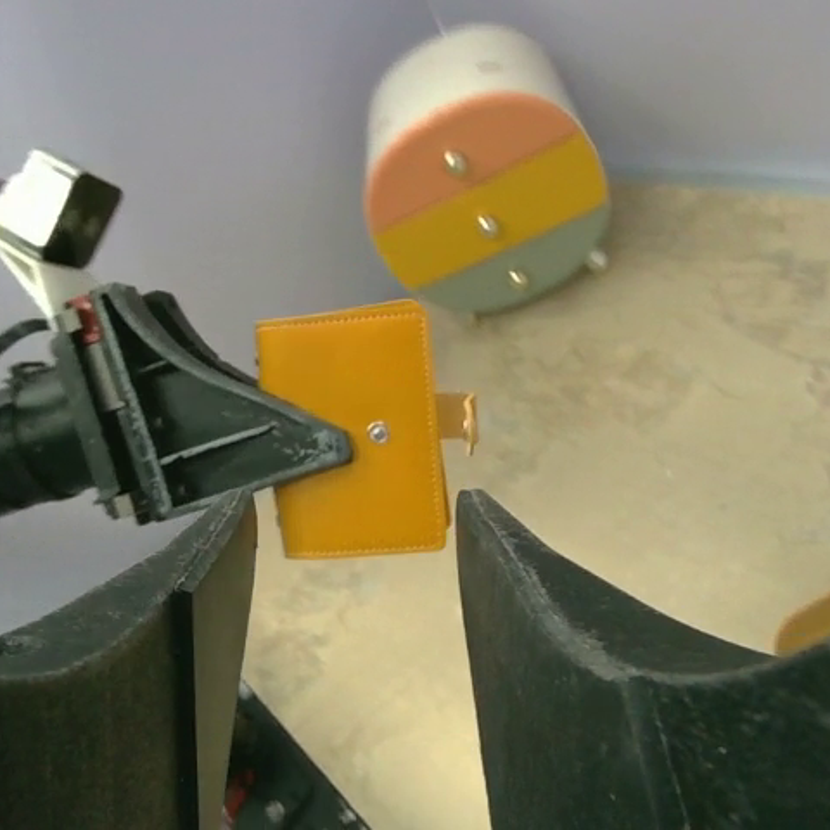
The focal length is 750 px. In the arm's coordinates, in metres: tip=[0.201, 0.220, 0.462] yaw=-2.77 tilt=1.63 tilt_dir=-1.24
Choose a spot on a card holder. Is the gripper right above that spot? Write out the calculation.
Card holder: pixel (341, 358)
Where the gripper would land: below the image
Error right in the image ≈ -0.054 m
Error up in the image ≈ 0.143 m
Image right, in the arm's axes = (cos(yaw), sin(yaw)) = (cos(-2.77), sin(-2.77)) = (-0.932, -0.363)
Image up, in the arm's axes = (-sin(yaw), cos(yaw)) = (0.363, -0.932)
Move = error right * image right + error up * image up = -0.054 * (-0.932, -0.363) + 0.143 * (0.363, -0.932) = (0.102, -0.114) m
New position = tip + move = (0.201, 0.220) + (0.102, -0.114) = (0.303, 0.106) m
Length of the move = sqrt(0.102^2 + (-0.114)^2) = 0.153 m
Lined up (within 0.02 m)? 0.153 >= 0.02, so no
